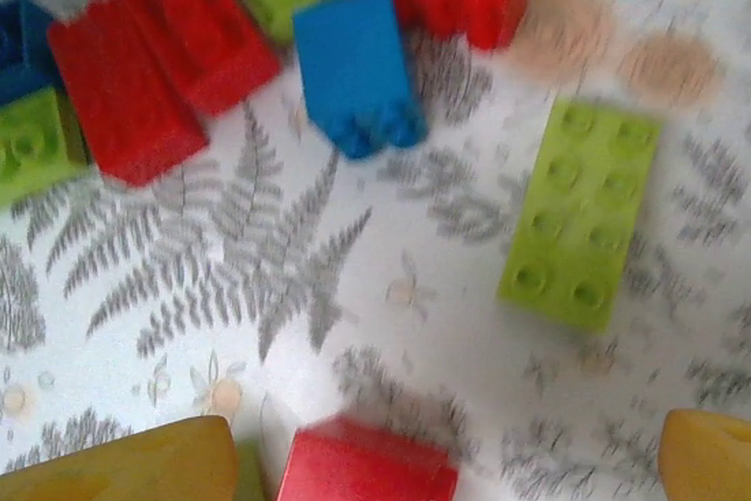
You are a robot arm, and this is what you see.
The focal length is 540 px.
Suppose a toss meant for the green lego at 41,138 hit the blue lego at 359,93 instead. Did it go wide to the left or right of the target, as seen by the camera? right
Putting the green lego at 41,138 into the spot the green brick at 565,264 currently occupies means moving it which way in the image, left or right? right
Tap the red lego at 365,493 on its right side, camera view. Does the red lego at 365,493 end up closer or farther, relative to the green brick at 565,264? farther
